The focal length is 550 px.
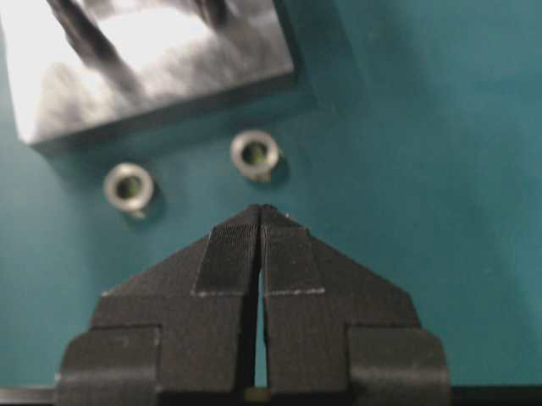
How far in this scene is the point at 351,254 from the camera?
286mm

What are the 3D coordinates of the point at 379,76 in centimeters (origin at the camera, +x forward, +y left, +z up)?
(30.8, -6.3, 7.5)

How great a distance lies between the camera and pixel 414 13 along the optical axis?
316 mm

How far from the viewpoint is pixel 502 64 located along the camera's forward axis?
0.997 feet

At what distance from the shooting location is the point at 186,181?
30.1 centimetres

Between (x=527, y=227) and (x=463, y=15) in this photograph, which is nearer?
(x=527, y=227)

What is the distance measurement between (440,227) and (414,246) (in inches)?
0.67

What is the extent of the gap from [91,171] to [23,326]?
9.0 cm

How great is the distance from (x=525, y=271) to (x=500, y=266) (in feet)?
0.040

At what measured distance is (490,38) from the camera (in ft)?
1.012

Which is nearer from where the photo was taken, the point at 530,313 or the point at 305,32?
the point at 530,313

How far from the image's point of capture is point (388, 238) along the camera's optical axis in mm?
286

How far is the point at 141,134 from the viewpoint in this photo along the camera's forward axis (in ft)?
1.014

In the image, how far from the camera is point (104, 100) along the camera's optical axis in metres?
0.289

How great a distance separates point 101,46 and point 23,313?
0.149 m

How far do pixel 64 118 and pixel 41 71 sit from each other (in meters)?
0.032

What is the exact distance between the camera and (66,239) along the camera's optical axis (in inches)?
11.73

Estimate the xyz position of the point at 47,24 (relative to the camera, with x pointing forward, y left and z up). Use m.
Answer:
(0.304, 0.122, 0.104)

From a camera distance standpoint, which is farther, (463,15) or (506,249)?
(463,15)

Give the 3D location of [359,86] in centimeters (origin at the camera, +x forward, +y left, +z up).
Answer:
(30.7, -5.1, 6.9)

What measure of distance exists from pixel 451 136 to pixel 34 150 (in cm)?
23.2
